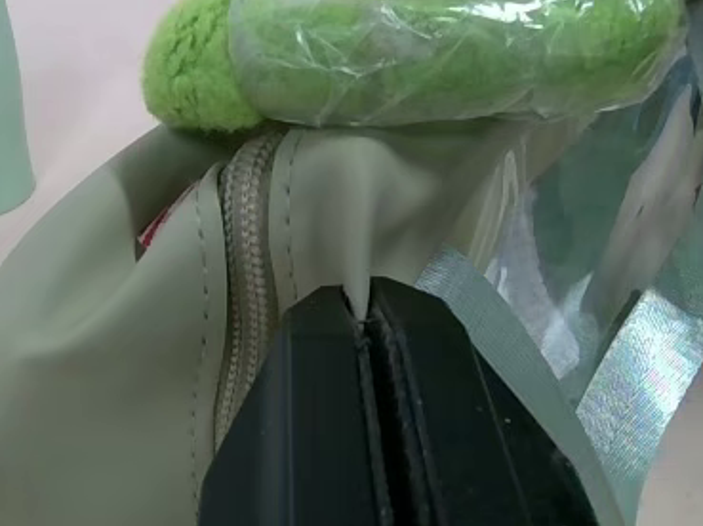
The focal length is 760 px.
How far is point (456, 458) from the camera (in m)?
0.064
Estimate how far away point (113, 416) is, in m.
0.111
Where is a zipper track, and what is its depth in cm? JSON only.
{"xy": [248, 172], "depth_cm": 10.5}
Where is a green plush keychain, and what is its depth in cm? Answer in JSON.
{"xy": [545, 23], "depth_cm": 10.1}
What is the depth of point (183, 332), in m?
0.108
